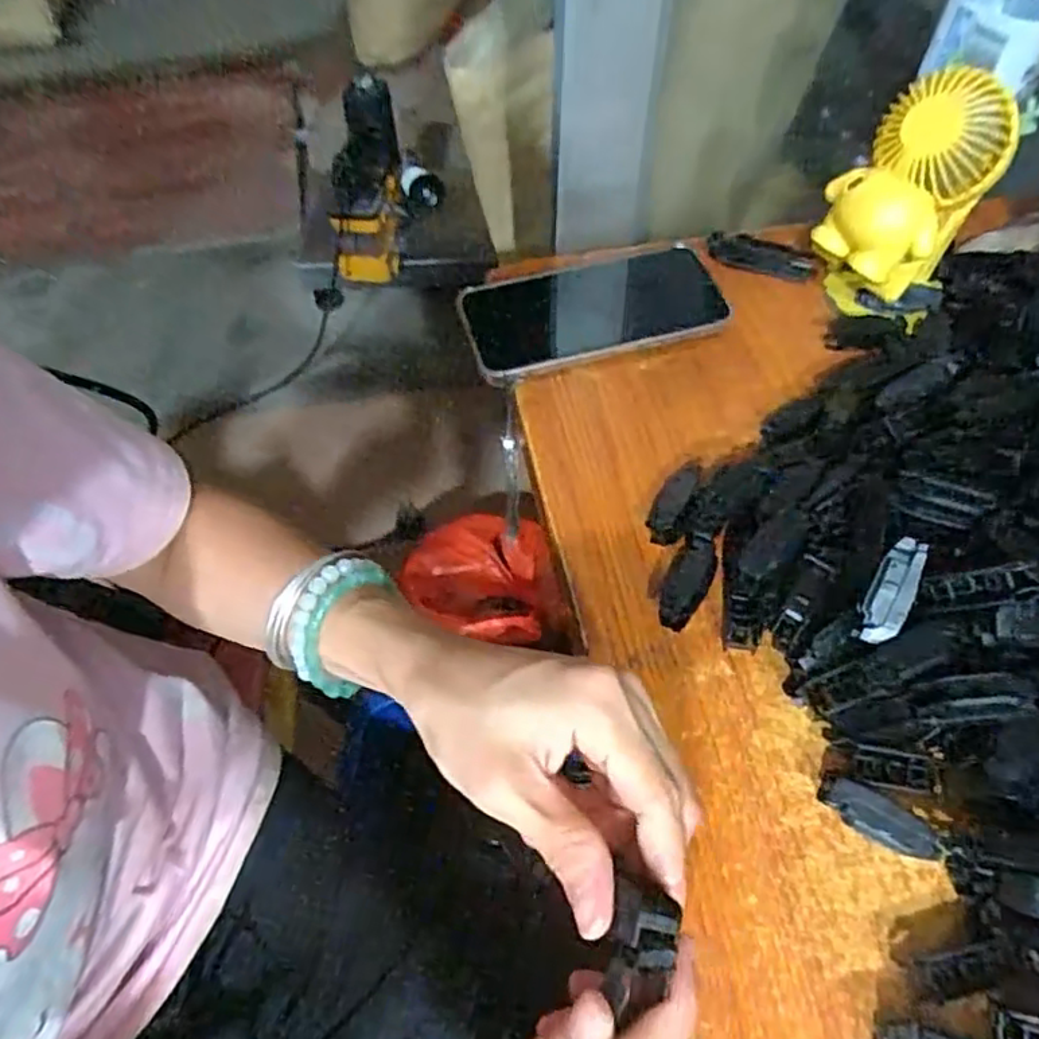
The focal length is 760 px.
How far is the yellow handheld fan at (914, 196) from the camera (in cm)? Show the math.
Opposite edges: (984, 69), (843, 314)
True size ≈ 16.6 cm
Apparent size = sqrt((984 - 843)^2 + (314 - 69)^2) = 283 px
Distance = focal length * true size / apparent size = 760 * 16.6 / 283 = 44.6 cm
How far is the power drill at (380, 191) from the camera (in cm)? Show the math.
Opposite edges: (373, 74), (362, 284)
True size ≈ 32.9 cm
Apparent size = sqrt((373 - 362)^2 + (284 - 74)^2) = 210 px
Distance = focal length * true size / apparent size = 760 * 32.9 / 210 = 119.1 cm
